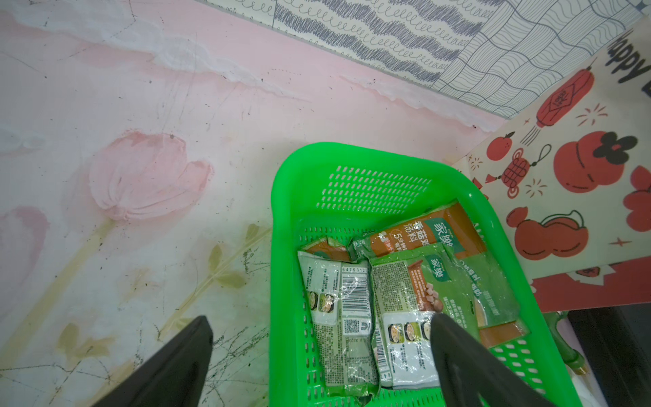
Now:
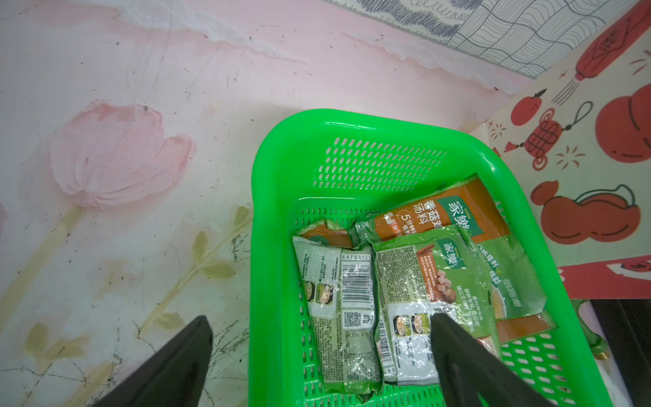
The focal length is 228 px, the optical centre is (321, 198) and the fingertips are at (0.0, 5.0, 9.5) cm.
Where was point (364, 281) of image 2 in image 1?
[362, 292]
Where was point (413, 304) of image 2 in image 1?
[405, 314]
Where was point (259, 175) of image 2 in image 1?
[276, 195]
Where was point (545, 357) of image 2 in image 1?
[522, 362]
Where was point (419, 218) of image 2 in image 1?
[409, 237]
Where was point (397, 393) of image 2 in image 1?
[392, 398]
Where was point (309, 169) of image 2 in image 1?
[314, 192]
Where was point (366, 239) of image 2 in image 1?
[363, 255]
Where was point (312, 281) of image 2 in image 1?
[315, 291]
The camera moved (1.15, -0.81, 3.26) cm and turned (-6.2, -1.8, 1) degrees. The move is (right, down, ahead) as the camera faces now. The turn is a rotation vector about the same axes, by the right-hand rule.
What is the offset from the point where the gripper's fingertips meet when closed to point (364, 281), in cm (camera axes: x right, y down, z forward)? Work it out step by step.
Match in image 1: (362, 292)
Lens distortion: small, but non-square pixels can throw off triangulation
Estimated depth ≈ 21.4 cm
Right of the camera ≈ 4.1 cm
Down from the camera ≈ 7.4 cm
From the fingertips = (right, down, depth) − fingertips = (4.1, 7.4, 21.4) − (0.0, 5.0, 9.5) = (4.1, 2.4, 11.9) cm
Between the fingers? no
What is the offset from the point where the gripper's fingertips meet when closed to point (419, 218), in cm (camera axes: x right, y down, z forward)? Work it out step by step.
Match in image 1: (409, 237)
Lens distortion: small
Corrected for the turn = (409, 237) rotated by (6.2, 1.8, -1) degrees = (417, 211)
Shift in y = 211 − 218 = -7 px, too small to triangulate
Estimated depth ≈ 24.2 cm
Right of the camera = (x − centre x) × depth ÷ focal length = (419 − 321) × 24.2 ÷ 228 = 10.4 cm
Down from the camera = (y − centre y) × depth ÷ focal length = (218 − 198) × 24.2 ÷ 228 = 2.1 cm
From the fingertips = (right, down, depth) − fingertips = (10.4, 2.1, 24.2) − (0.0, 5.0, 9.5) = (10.4, -2.9, 14.7) cm
Between the fingers? no
